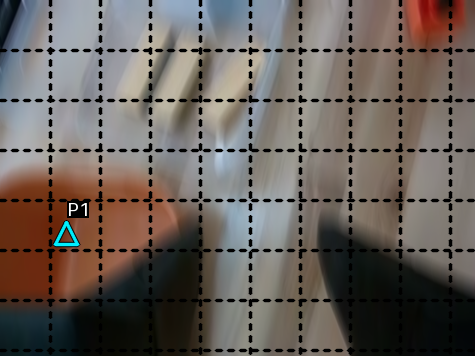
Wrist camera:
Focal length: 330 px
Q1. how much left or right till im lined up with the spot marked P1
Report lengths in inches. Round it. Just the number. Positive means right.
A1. -6

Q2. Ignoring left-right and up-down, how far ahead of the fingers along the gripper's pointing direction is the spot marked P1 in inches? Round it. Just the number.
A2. 6

